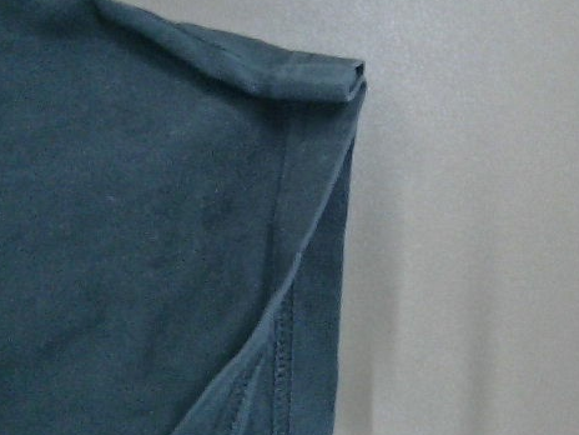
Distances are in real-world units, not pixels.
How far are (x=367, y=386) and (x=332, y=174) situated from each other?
0.068 metres

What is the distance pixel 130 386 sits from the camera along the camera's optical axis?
0.161m

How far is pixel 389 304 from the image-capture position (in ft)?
0.607

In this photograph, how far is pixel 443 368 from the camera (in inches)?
7.34

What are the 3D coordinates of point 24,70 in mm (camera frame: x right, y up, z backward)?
(-78, 43, -169)

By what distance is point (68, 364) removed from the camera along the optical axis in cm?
15.9

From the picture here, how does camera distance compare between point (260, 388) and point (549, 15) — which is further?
point (549, 15)

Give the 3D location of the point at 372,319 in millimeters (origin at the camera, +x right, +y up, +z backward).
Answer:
(26, -32, -184)

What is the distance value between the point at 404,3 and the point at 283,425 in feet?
0.456

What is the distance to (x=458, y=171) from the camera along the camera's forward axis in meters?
0.192

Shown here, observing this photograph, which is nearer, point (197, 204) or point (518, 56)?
point (197, 204)

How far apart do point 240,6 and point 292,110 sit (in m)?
0.039

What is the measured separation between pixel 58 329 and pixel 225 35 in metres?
0.099

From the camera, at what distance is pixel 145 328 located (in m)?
0.161

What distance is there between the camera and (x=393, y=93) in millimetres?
190

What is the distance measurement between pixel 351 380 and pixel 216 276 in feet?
0.180

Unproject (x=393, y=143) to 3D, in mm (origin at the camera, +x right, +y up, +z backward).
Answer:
(34, 24, -189)

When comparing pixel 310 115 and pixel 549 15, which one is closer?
pixel 310 115

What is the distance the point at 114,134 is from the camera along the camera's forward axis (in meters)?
0.168

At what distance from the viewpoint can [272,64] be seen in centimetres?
17.2

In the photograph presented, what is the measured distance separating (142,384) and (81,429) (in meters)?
0.021
